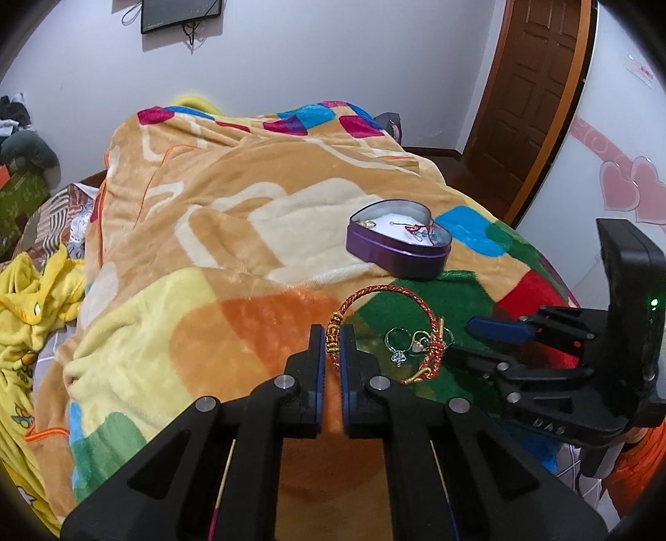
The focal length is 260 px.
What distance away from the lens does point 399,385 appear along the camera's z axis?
0.08 m

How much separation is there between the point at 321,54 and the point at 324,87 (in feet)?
0.70

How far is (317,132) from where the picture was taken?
0.65 meters

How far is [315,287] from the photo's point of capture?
0.700 feet

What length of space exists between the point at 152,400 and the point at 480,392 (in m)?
0.22

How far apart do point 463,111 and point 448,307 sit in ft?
7.17

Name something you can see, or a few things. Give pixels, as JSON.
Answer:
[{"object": "wooden door", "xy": [537, 87]}]

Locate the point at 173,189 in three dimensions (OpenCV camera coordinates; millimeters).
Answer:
(-263, -131, 348)

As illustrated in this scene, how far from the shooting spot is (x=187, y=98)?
91.7 cm

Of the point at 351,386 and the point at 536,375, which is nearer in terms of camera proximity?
the point at 351,386

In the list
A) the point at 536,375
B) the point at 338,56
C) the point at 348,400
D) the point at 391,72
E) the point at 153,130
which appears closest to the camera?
the point at 348,400

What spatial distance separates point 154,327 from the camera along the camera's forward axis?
142 mm

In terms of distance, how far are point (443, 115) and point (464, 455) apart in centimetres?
218.0

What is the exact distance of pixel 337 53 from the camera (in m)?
1.04

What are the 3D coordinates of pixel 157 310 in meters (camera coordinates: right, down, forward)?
(-0.126, 0.030, 0.151)

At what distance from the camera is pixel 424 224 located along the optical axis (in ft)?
0.85

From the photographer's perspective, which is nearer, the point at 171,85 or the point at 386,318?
the point at 386,318

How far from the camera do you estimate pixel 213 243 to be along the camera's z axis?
23.0cm
